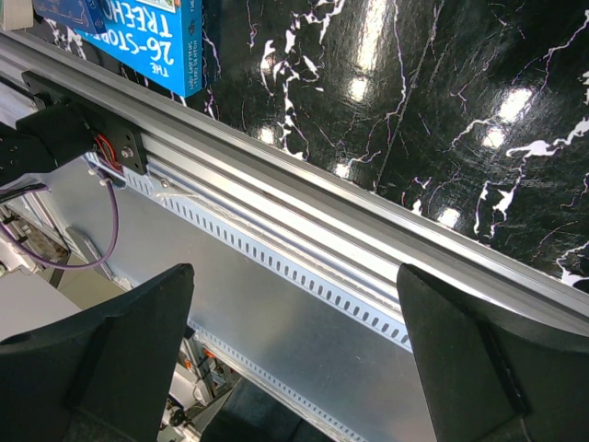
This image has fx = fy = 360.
Camera distance of the point at column 170, row 298, in mm? Just the number. 124
Give me the depth of the point at column 550, row 158. (Unit: mm) Just the number. 193
i need the depth for the point at column 177, row 126
(Unit: mm) Just the number. 363
How far off is the point at column 379, row 17 from whoever took this picture, in mm? Just the number. 196
Please verify whether the lens is less than 2000 mm from the point at column 17, row 202. (Y/N) Y
If I'm looking through this camera, how far away is the point at column 500, row 320, in mm? Just the number. 85
the camera and the point at column 44, row 300 more than 1000 mm apart? (Y/N) Y
